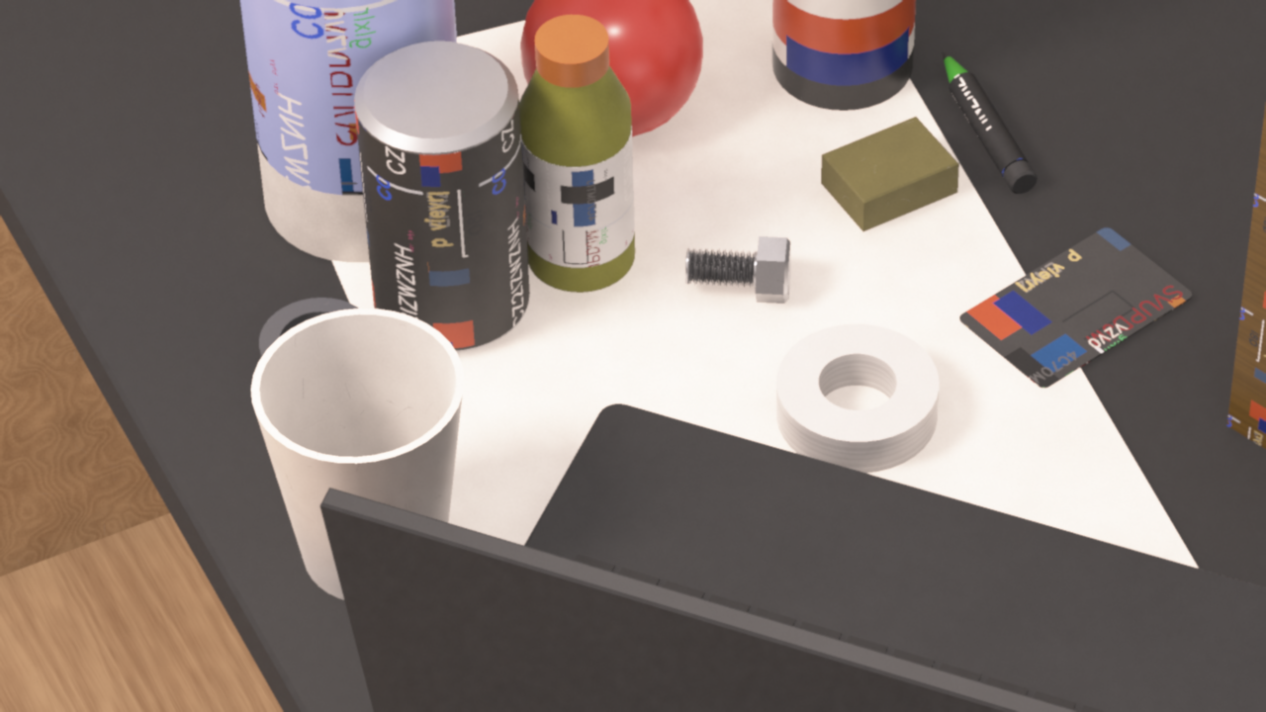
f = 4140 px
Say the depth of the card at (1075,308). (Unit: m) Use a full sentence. The camera is separated from the card at (1075,308) by 1.74 meters.
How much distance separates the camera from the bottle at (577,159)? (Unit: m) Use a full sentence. The bottle at (577,159) is at a depth of 1.70 meters.
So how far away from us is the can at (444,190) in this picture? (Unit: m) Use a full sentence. The z-distance from the camera to the can at (444,190) is 1.66 meters.
